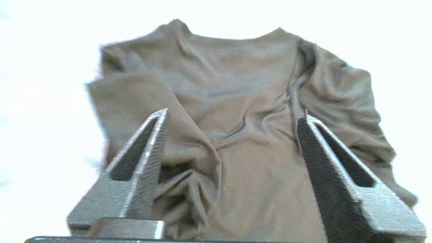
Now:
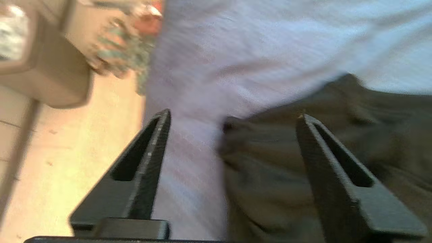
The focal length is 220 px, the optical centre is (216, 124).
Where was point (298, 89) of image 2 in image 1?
[137, 29]
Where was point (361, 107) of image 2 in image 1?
[187, 45]
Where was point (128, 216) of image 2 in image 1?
on the gripper
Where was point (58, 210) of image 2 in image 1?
out of view
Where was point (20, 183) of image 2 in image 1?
out of view
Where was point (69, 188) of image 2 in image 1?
out of view
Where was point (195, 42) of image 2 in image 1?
out of view
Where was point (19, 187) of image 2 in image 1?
out of view
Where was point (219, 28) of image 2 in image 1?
out of view
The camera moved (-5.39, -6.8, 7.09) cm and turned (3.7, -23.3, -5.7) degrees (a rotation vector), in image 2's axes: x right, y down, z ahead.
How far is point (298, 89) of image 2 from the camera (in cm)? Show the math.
Same point in image 1: (137, 29)
Lens distortion: small
Corrected for the turn = (137, 29) rotated by (-3.7, 23.3, 5.7) degrees = (239, 47)
Parallax in x = 239 - 298 = -59 px
Pixels from centre = 239 - 216 = 23 px
Depth = (focal length · move right - pixels from centre · move ahead) / parallax = (220 · (-5.39) - 23 · 7.09) / (-59) = (-1185.8 - 163.07) / (-59) = -1348.87 / (-59) = 22.9 cm
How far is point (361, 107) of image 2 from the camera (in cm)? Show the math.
Same point in image 1: (187, 45)
Lens distortion: small
Corrected for the turn = (187, 45) rotated by (-3.7, 23.3, 5.7) degrees = (285, 60)
Parallax in x = 285 - 361 = -76 px
Pixels from centre = 285 - 216 = 69 px
Depth = (focal length · move right - pixels from centre · move ahead) / parallax = (220 · (-5.39) - 69 · 7.09) / (-76) = (-1185.8 - 489.21) / (-76) = -1675.01 / (-76) = 22.0 cm
